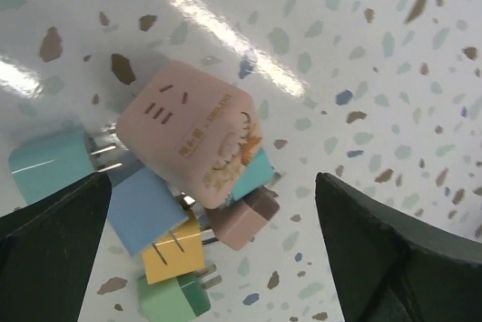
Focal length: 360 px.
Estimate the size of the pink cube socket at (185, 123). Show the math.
Real size ≈ 7.1 cm
Endpoints: (141, 94), (248, 164)
Size in pixels = √((248 - 141)² + (164 - 94)²) = 128 px
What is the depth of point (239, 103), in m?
0.172
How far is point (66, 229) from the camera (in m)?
0.107
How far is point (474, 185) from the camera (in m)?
0.371
